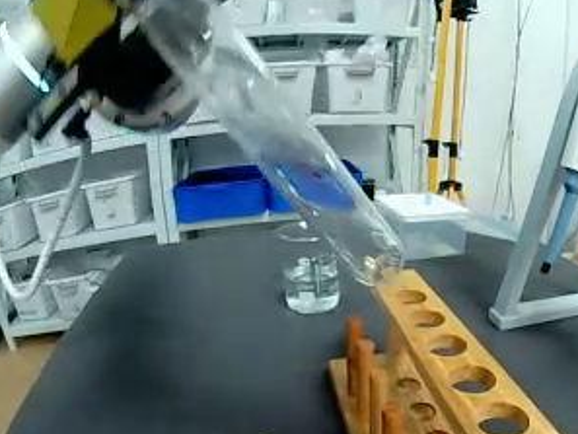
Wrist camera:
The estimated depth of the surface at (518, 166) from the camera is 2.4 meters.
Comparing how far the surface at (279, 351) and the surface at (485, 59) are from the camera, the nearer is the surface at (279, 351).
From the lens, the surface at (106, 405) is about 0.3 meters away.
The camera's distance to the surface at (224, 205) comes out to 1.8 meters.
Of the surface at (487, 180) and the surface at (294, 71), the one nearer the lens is the surface at (294, 71).
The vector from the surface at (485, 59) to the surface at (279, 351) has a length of 2.5 meters.
